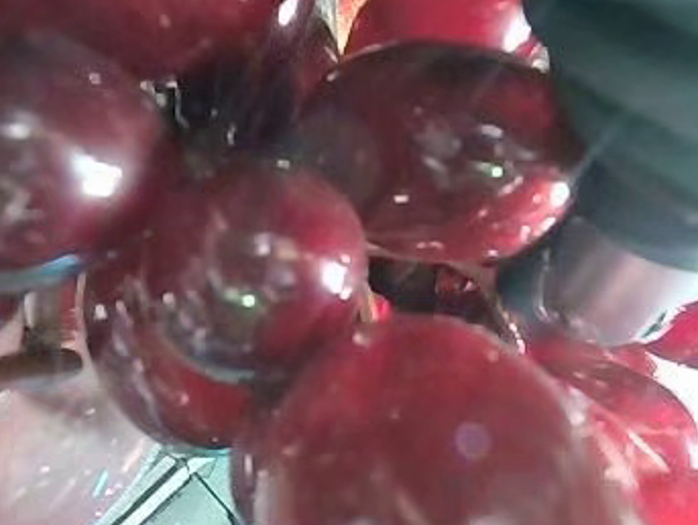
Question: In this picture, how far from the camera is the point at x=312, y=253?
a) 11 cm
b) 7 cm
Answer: b

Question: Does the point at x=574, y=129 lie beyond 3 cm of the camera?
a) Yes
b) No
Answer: a

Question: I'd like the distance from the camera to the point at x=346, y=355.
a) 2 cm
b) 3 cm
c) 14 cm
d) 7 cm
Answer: d

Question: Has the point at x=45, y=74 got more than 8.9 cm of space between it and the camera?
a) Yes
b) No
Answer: b

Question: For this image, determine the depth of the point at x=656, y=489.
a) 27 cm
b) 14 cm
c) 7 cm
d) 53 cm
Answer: c

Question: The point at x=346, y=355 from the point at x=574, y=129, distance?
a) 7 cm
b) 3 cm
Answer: b

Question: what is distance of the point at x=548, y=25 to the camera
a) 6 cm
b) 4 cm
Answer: a

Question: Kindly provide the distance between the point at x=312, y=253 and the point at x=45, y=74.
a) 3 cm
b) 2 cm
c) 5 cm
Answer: a

